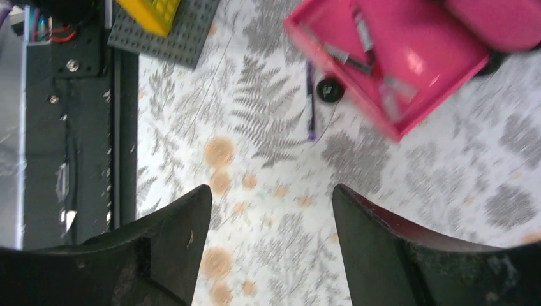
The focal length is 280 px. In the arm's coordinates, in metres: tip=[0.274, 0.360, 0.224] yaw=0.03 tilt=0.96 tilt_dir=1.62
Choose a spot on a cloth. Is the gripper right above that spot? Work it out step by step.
Cloth: at (270, 198)
Spot straight below the gripper: (279, 184)
Offset right in the picture ≈ -0.011 m
Offset up in the picture ≈ -0.019 m
Picture right, in the arm's axes = (cos(yaw), sin(yaw)) = (cos(0.03), sin(0.03)) = (1.000, 0.030)
Picture up, in the arm's axes = (-sin(yaw), cos(yaw)) = (-0.030, 1.000)
Move = offset right * picture right + offset up * picture up = -0.011 * (1.000, 0.030) + (-0.019) * (-0.030, 1.000) = (-0.010, -0.019) m
Target = tip + move = (0.274, 0.360) + (-0.010, -0.019) = (0.264, 0.341) m
Distance to move = sqrt((-0.010)^2 + (-0.019)^2) = 0.021 m
Lined up (within 0.02 m)? 0.021 >= 0.02, so no
